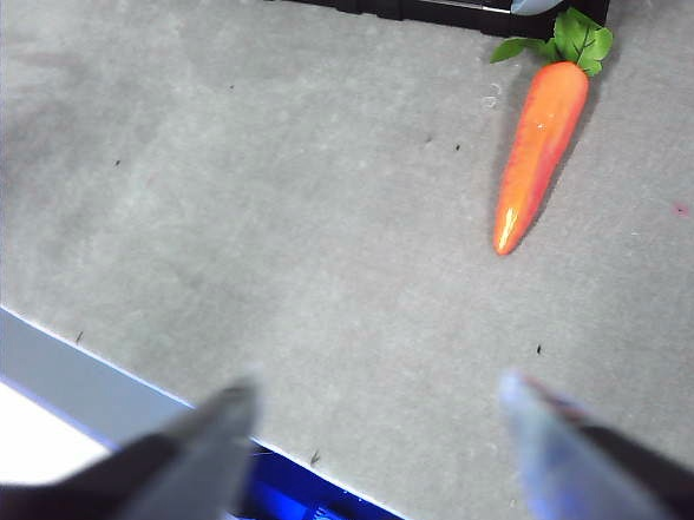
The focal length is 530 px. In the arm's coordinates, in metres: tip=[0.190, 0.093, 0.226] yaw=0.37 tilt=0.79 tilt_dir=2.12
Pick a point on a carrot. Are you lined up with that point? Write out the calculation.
Carrot: at (541, 155)
Spot straight below the gripper: (445, 459)
Error right in the image ≈ 0.073 m
Error up in the image ≈ 0.189 m
Image right, in the arm's axes = (cos(yaw), sin(yaw)) = (cos(0.37), sin(0.37)) = (0.932, 0.362)
Image up, in the arm's axes = (-sin(yaw), cos(yaw)) = (-0.362, 0.932)
Move = error right × image right + error up × image up = 0.073 × (0.932, 0.362) + 0.189 × (-0.362, 0.932) = (0.000, 0.203) m
New position = tip + move = (0.190, 0.093) + (0.000, 0.203) = (0.190, 0.296) m
Distance to move = √(0.000² + 0.203²) = 0.203 m
Lined up (within 0.02 m)? 0.203 ≥ 0.02, so no
